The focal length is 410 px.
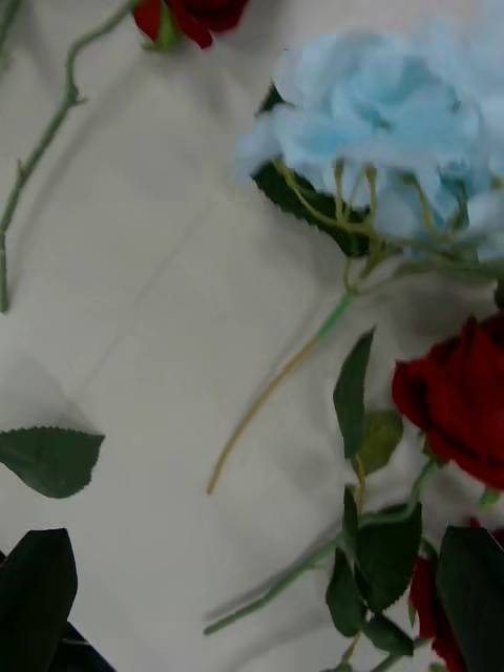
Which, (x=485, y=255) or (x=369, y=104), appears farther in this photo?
(x=485, y=255)

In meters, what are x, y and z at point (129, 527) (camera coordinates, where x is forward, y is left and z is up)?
(0.320, 0.091, -0.149)

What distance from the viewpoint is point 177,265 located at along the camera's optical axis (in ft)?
0.87

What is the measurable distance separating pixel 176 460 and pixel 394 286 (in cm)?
18.7

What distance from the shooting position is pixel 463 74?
0.14 m

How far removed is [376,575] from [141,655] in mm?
242

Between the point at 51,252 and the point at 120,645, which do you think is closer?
the point at 51,252

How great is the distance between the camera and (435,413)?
7.16 inches

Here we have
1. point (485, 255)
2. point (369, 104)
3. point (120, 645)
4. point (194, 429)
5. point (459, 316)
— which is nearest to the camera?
point (369, 104)

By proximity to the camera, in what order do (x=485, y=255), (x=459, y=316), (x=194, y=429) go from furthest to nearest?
(x=194, y=429) → (x=459, y=316) → (x=485, y=255)

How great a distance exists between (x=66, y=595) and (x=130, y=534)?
0.25 meters

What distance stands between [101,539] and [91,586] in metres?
0.05

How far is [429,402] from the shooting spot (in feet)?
0.60

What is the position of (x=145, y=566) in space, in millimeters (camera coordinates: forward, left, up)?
(323, 80, -181)

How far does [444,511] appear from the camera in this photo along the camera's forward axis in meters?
0.24

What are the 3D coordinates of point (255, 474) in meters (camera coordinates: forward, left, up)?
(0.276, -0.006, -0.092)

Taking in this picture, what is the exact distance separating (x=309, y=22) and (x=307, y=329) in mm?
164

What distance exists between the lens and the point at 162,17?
0.22 meters

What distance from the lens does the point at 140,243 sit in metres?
0.27

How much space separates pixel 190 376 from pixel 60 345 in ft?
0.35

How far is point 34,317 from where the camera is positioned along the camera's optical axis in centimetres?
30.8

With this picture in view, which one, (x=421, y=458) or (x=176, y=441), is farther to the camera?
(x=176, y=441)

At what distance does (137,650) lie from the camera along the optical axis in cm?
34.5
